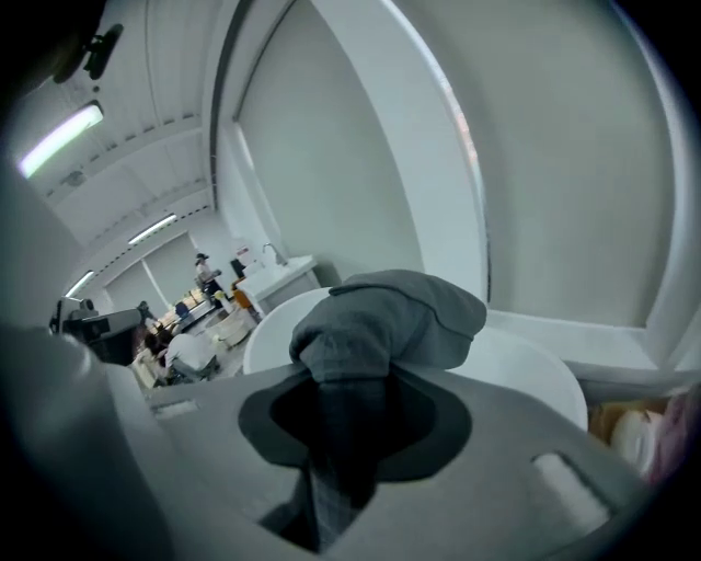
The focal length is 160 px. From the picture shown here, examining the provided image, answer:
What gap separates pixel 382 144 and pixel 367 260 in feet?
2.124

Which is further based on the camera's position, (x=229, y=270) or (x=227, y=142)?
(x=229, y=270)

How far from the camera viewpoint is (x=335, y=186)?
2.954ft

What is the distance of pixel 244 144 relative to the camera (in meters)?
1.366

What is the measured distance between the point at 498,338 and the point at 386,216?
0.701 m

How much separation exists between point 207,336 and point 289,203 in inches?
138.98

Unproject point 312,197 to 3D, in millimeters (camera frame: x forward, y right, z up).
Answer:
(1094, -296, 549)

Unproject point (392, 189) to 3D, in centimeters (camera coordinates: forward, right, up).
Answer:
(68.4, 17.2, 38.7)

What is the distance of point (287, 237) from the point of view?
171.8 cm

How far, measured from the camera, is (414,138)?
1.294ft

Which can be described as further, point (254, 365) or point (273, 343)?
point (273, 343)

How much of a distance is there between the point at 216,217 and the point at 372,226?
571.6 centimetres

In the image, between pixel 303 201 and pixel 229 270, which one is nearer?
pixel 303 201

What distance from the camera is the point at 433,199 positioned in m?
0.463

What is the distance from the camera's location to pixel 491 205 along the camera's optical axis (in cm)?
46.1

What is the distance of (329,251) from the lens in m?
1.295

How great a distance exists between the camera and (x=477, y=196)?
0.416 m
